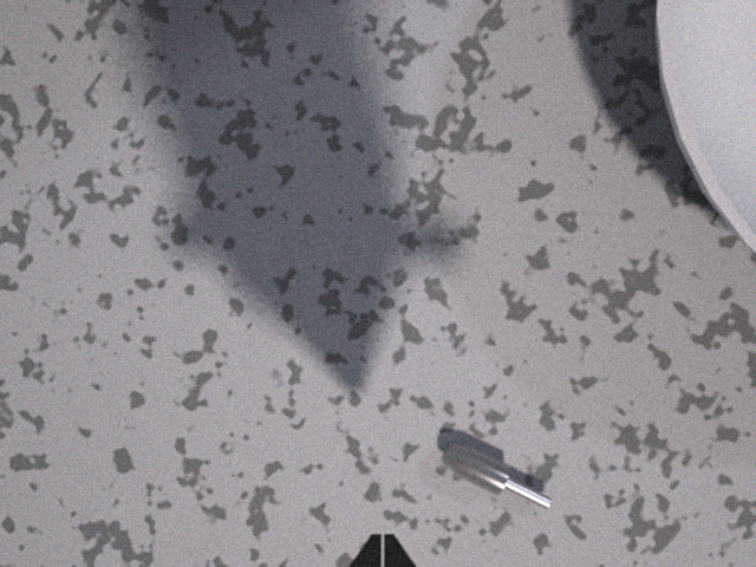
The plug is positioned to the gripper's right.
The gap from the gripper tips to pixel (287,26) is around 7 in.
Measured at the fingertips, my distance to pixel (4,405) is 6 in.
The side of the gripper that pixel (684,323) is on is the right.
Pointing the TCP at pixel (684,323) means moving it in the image up.
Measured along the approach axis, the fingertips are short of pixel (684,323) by 2 in.
